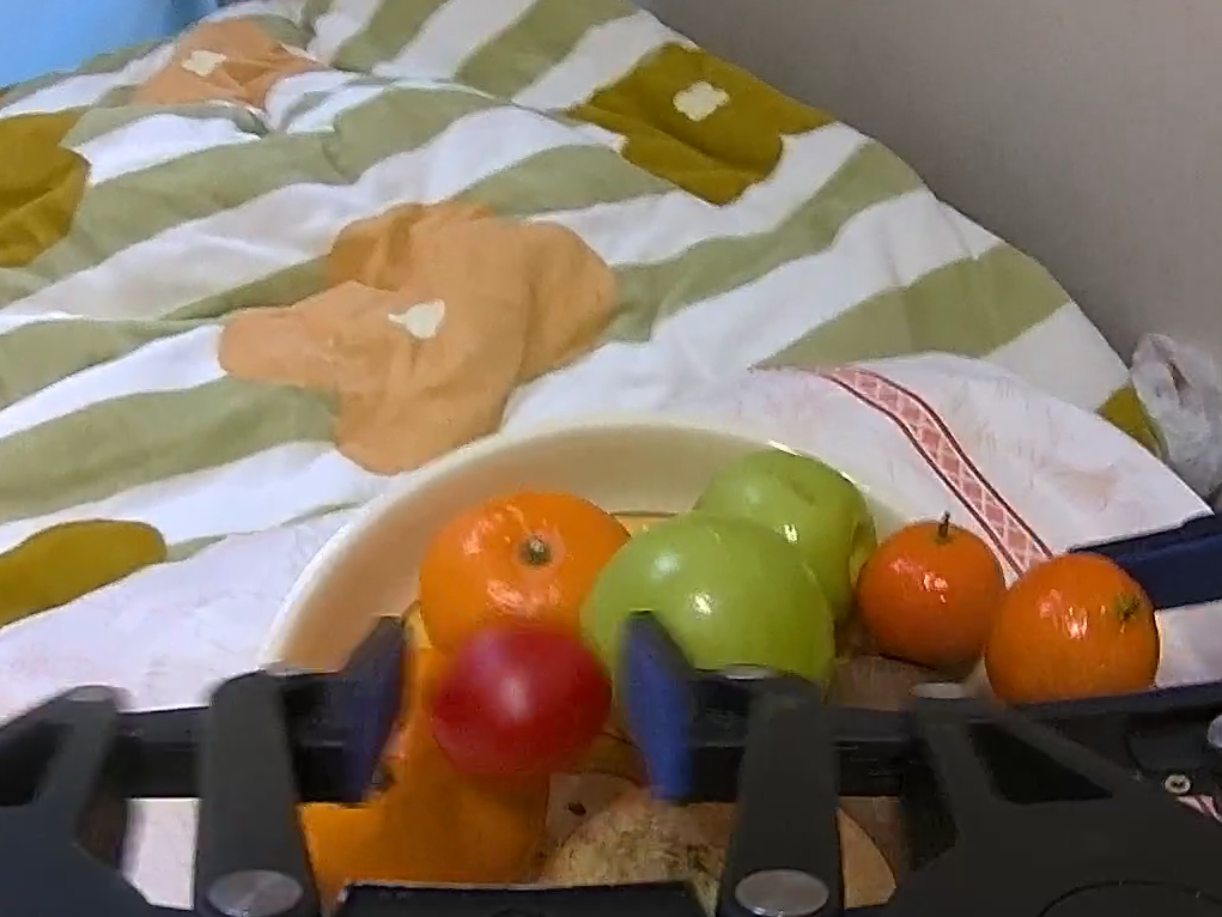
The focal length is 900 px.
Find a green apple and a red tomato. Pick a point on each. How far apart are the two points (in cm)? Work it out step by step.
Green apple: pixel (803, 499), depth ≈ 22.2 cm
Red tomato: pixel (523, 699), depth ≈ 14.8 cm
Gap across the image ≈ 7.8 cm
Depth gap = 22.2 − 14.8 = 7.4 cm
Total distance = √(gap across the image² + depth gap²) = √(7.8² + 7.4²) = 10.8 cm
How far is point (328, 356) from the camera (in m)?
0.604
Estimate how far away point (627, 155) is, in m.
0.765
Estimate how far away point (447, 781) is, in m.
0.171
